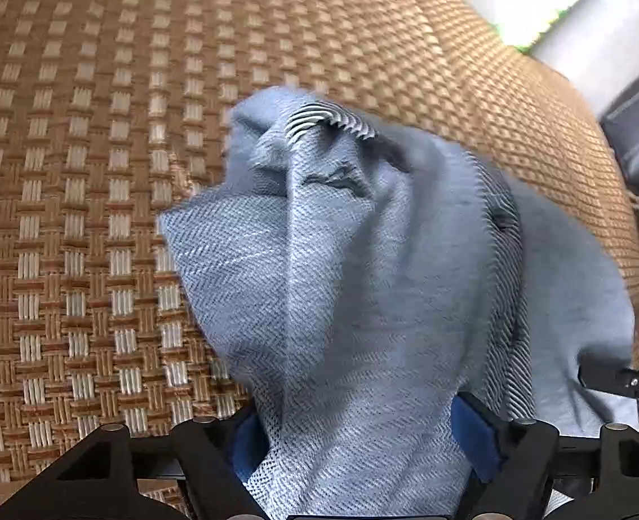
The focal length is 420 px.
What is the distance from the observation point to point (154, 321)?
164 millimetres

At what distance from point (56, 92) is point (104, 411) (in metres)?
0.148

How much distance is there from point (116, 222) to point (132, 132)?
0.046 m

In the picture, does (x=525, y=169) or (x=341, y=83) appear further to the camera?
(x=525, y=169)

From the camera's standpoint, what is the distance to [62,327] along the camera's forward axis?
0.465 feet

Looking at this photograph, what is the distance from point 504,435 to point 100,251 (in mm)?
161

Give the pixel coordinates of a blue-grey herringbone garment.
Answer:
(352, 280)

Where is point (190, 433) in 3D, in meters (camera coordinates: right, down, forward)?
(-0.032, 0.040, 0.090)

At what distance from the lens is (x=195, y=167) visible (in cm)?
19.4

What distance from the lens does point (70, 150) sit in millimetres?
161

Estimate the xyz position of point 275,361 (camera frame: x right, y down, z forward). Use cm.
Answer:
(-1.5, 3.4, 14.0)

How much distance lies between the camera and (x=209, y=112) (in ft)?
0.676

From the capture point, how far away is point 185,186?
7.41 inches

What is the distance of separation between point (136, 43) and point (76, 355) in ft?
0.535

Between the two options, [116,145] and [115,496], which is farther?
[116,145]

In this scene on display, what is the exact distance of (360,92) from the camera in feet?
0.903

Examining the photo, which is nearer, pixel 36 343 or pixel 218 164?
pixel 36 343

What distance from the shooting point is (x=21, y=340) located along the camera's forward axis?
0.426 ft
